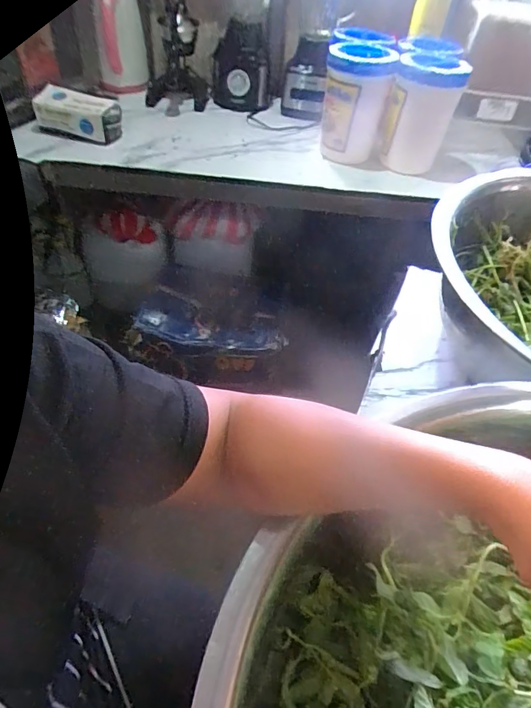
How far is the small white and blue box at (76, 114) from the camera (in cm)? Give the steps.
Edge pixels: (31, 104), (121, 125)
Actual size ≈ 23.2 cm
Size in pixels = sqrt((121 - 31)^2 + (125 - 104)^2) = 92 px
Focal length ≈ 440 px
Depth = focal length * actual size / size in pixels = 440 * 23.2 / 92 = 111.0 cm
